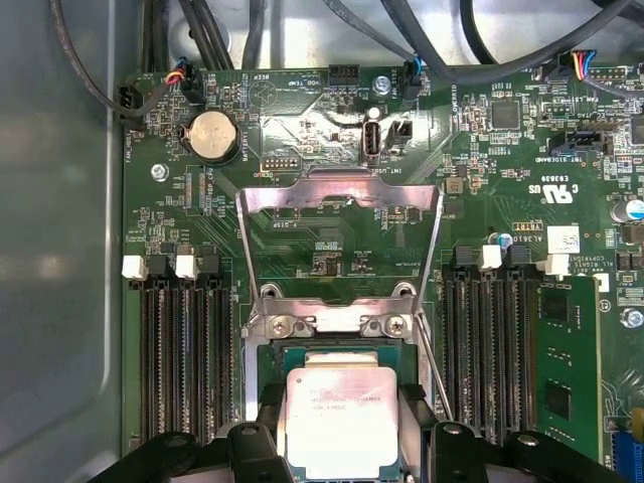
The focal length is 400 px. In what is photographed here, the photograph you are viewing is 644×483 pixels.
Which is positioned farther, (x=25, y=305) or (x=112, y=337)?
(x=112, y=337)

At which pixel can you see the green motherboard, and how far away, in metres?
[332, 253], 0.166 metres

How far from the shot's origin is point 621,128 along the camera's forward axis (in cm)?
16.6

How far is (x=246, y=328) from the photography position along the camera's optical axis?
0.162 metres

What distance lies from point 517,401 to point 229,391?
116 millimetres

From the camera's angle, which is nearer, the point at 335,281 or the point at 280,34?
the point at 335,281

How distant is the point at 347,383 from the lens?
154 millimetres

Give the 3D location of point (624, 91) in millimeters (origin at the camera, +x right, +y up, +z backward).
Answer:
(125, 64, -163)

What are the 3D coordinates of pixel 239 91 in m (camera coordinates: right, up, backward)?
(-0.034, 0.066, -0.170)

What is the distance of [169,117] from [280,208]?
6.2 cm

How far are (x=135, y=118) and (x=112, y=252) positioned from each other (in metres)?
0.056

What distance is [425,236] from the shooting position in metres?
0.165

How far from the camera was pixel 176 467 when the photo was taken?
3.70 inches

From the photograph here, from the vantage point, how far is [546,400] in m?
0.148

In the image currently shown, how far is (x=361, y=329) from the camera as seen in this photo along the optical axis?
0.160 m

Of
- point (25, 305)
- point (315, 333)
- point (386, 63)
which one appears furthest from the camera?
point (386, 63)

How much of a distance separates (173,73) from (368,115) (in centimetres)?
7.5

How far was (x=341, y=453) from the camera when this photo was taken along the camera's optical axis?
0.152m

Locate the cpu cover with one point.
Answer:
(342,190)
